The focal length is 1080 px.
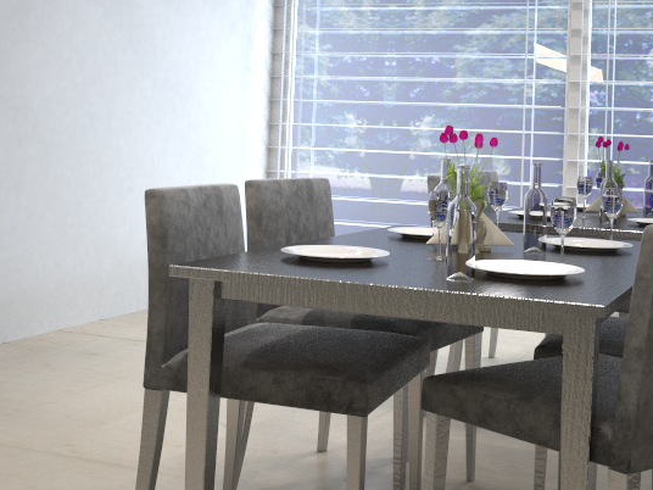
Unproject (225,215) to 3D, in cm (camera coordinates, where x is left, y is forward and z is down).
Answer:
(22, 237, -7)

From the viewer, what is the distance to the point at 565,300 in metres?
1.70

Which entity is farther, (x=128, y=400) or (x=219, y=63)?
(x=219, y=63)

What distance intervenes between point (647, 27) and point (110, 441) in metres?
3.69

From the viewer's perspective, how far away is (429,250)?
238 centimetres

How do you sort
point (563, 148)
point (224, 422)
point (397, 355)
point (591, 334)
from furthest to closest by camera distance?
point (563, 148) → point (224, 422) → point (397, 355) → point (591, 334)

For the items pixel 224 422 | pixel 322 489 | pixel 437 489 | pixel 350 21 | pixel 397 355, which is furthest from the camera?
pixel 350 21

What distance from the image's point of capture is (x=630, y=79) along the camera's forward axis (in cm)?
557

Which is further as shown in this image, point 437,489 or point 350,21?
point 350,21

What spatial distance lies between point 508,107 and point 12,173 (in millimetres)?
2734

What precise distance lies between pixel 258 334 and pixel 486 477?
95cm

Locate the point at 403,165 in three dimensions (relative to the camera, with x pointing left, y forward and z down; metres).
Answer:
(-0.44, 6.14, -0.45)

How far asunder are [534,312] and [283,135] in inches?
187

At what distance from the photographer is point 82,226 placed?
4.84 metres

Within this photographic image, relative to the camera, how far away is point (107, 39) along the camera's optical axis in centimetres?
487

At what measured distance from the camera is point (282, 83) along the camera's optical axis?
20.8 feet

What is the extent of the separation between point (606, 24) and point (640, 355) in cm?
427

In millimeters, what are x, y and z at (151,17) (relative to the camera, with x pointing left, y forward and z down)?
(849, 5161, -1095)

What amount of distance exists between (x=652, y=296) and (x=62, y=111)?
3457 millimetres

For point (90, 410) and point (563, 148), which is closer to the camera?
point (90, 410)

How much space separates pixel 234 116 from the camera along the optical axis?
5987 mm

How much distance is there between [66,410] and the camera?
3.47 metres

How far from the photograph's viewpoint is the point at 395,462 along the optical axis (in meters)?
2.49
